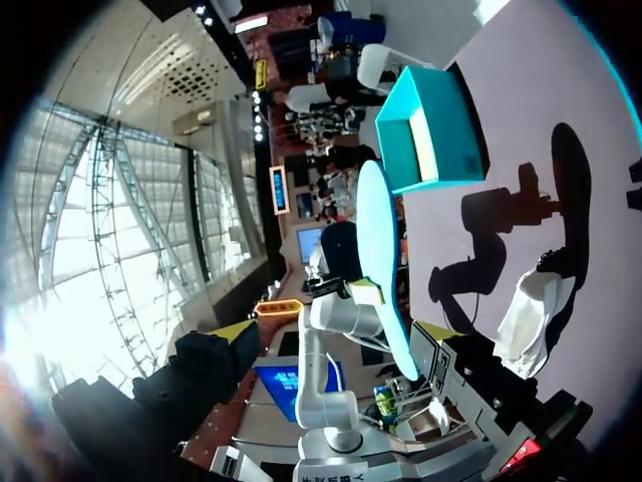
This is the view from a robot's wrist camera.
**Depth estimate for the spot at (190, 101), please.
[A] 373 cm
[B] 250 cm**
A

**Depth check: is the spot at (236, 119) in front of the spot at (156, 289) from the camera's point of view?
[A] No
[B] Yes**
A

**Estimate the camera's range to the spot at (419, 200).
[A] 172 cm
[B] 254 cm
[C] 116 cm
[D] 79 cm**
D

